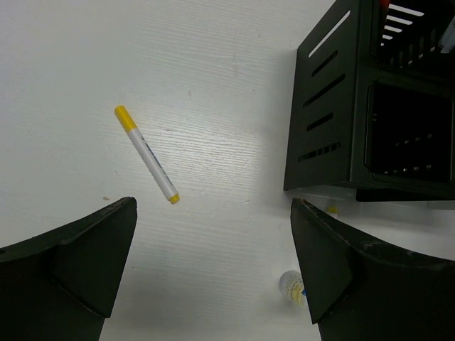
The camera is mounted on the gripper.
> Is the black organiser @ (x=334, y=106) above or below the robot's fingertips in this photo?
The black organiser @ (x=334, y=106) appears above the robot's fingertips in the photo.
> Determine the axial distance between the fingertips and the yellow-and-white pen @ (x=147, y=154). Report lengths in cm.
About 13.0 cm along the axis.
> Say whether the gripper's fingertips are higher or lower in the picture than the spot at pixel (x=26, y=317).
In the picture, the gripper's fingertips appear higher than the spot at pixel (x=26, y=317).
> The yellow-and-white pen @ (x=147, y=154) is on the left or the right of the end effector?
Left, as far as I can tell.
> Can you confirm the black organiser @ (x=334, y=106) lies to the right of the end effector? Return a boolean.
true
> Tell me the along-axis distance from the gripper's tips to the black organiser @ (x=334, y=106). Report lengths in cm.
I'd say 12.3 cm.
